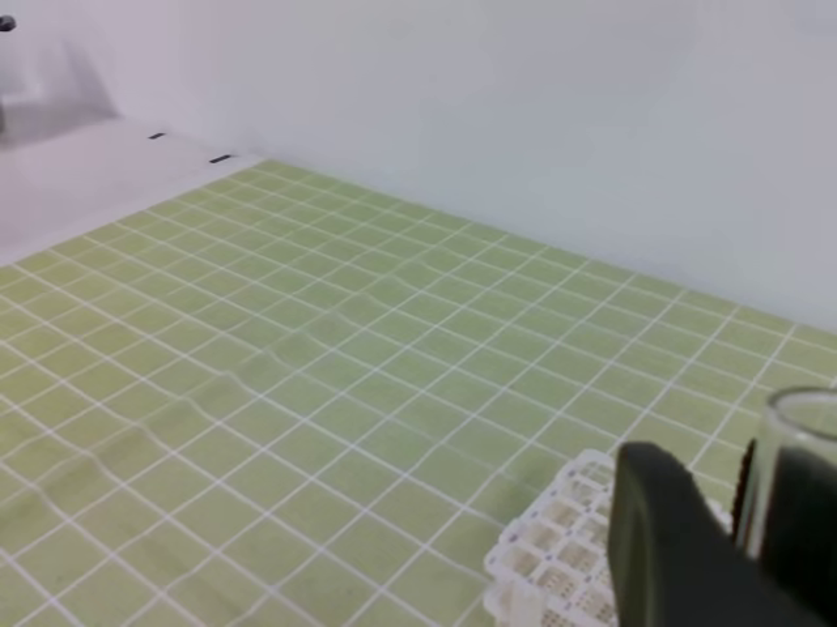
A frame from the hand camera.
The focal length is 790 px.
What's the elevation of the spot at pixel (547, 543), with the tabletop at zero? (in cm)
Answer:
6.7 cm.
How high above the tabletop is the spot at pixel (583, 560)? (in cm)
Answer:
6.6 cm.
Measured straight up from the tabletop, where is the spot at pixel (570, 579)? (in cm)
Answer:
6.6 cm.
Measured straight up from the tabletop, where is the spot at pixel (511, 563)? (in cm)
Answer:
6.7 cm.
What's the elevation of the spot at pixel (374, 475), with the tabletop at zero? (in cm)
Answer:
0.0 cm.
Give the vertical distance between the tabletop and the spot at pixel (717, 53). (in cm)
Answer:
19.7 cm.
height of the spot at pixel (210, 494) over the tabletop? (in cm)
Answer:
0.0 cm.
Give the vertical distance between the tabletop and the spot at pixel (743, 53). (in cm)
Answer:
20.0 cm.
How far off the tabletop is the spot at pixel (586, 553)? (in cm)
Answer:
6.6 cm.
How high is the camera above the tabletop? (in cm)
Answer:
35.3 cm.
